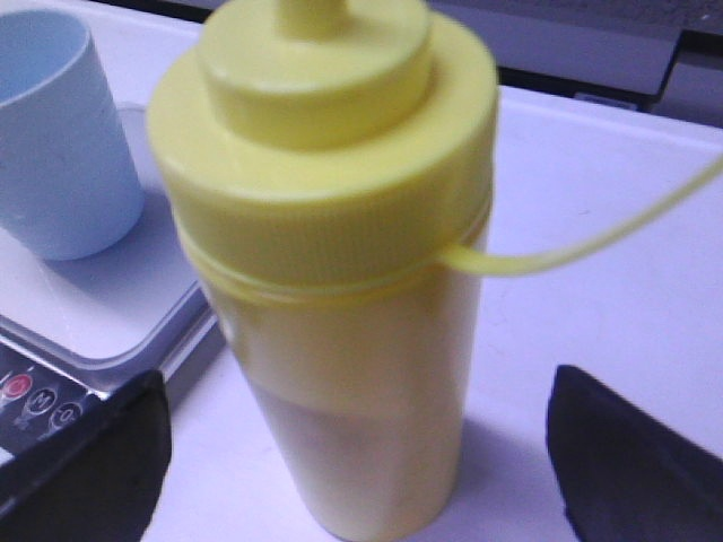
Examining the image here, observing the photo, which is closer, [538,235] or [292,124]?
[292,124]

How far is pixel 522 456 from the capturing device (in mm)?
218

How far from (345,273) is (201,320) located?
17.7 centimetres

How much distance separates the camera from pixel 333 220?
0.080 metres

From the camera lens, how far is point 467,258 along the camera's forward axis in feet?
0.334

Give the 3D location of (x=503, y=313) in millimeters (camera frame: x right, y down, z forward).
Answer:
(68, 26, 262)

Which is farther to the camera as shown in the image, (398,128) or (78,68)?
(78,68)

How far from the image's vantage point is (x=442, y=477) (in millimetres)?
180

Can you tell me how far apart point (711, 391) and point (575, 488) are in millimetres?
163

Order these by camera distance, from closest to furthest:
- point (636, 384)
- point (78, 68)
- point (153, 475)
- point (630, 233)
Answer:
point (153, 475)
point (78, 68)
point (636, 384)
point (630, 233)

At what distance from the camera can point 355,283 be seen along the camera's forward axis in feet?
0.295

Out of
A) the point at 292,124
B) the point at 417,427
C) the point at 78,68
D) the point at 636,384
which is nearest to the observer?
the point at 292,124

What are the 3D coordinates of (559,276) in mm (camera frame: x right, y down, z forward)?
(99, 9, 274)

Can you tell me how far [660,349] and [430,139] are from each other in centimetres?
20.8

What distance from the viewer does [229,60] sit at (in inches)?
3.33

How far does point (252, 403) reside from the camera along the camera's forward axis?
0.795 feet

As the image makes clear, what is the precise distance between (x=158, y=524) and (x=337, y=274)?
17.4 centimetres

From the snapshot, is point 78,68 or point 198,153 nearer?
point 198,153

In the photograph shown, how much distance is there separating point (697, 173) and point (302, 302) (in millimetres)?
302

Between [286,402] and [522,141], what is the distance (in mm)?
267

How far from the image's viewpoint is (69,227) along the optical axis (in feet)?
0.770

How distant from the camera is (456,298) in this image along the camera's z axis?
0.111m

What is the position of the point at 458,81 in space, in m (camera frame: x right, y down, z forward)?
(0.016, -0.029, 0.092)
